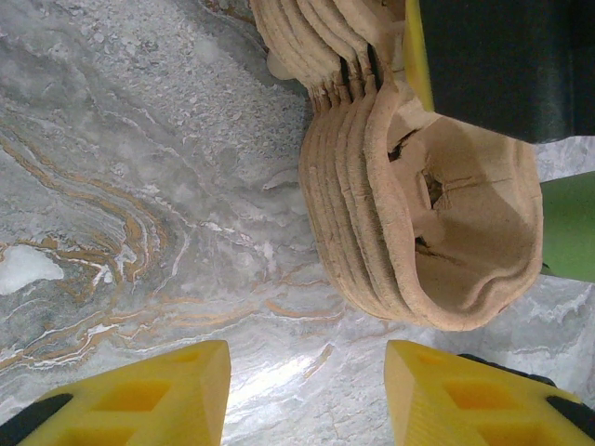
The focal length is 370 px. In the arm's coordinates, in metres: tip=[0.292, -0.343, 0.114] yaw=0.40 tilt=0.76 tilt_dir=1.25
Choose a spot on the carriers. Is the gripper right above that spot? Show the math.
Carriers: pixel (436, 231)
Going straight down, the gripper lands at: (201, 312)
Error right in the image ≈ 0.114 m
Error up in the image ≈ 0.040 m
Image right, in the arm's axes = (cos(yaw), sin(yaw)) = (cos(0.40), sin(0.40)) = (0.921, 0.389)
Image up, in the arm's axes = (-sin(yaw), cos(yaw)) = (-0.389, 0.921)
Move = error right × image right + error up × image up = 0.114 × (0.921, 0.389) + 0.040 × (-0.389, 0.921) = (0.089, 0.081) m
Target = tip + move = (0.292, -0.343) + (0.089, 0.081) = (0.381, -0.262) m
Distance to move = √(0.089² + 0.081²) = 0.120 m
Lined up (within 0.02 m)? 0.120 ≥ 0.02, so no
